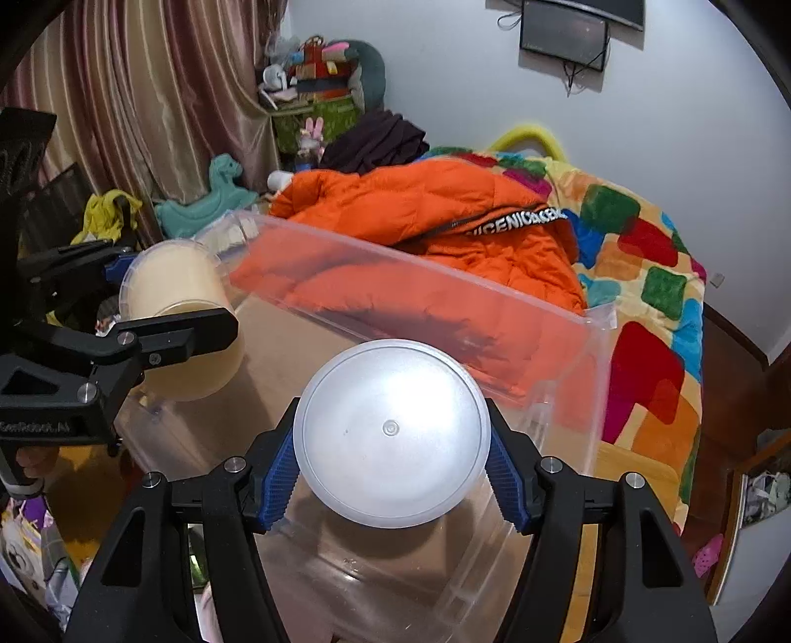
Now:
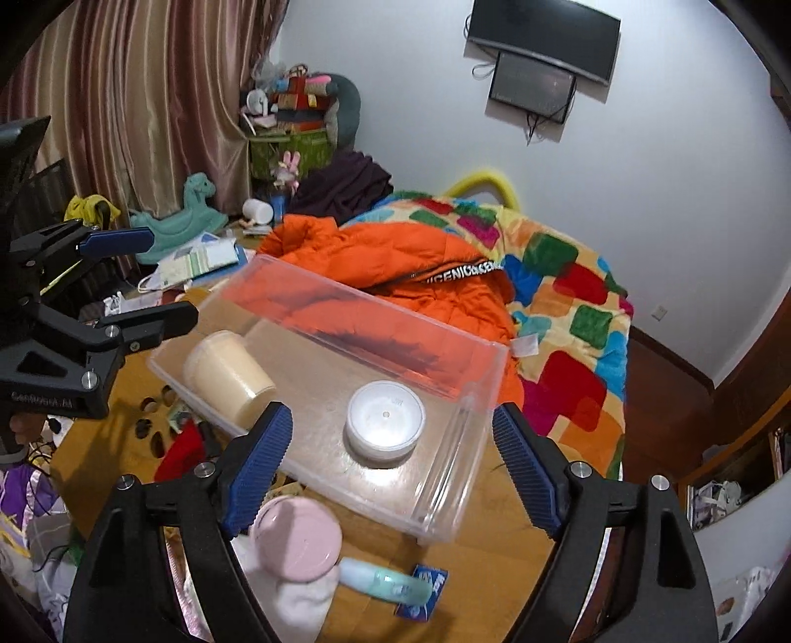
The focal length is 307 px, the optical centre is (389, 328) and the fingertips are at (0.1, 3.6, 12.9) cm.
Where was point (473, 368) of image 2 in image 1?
[545, 353]
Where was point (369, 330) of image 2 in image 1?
[393, 303]
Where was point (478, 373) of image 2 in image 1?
[555, 363]
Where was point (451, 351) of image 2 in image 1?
[512, 329]
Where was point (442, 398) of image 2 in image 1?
[501, 401]
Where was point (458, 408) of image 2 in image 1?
[527, 420]
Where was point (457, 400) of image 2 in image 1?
[525, 408]
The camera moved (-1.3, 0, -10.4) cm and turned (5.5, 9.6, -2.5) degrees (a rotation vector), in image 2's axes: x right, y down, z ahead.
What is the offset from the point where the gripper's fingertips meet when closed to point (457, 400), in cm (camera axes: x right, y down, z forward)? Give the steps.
In image 1: (525, 408)
Lens distortion: small
With the camera's turn undone = (525, 408) rotated by (-5.5, -9.6, 2.5) degrees = (466, 440)
Parallax in y = 440 - 400 = 40 px
Pixels from centre = 440 - 328 = 112 px
Depth = (focal length · move down - pixels from centre · move ahead) / parallax = (307 · 0 - 112 · (-10.4)) / 40 = (0 - (-1164.8)) / 40 = 1164.8 / 40 = 29.1 cm
Right of the camera ≈ 6.7 cm
Down from the camera ≈ 7.1 cm
From the fingertips = (right, down, depth) - fingertips = (6.7, 7.1, 29.1) - (0.1, 3.6, 12.9) = (6.6, 3.5, 16.2) cm
Between the fingers? no
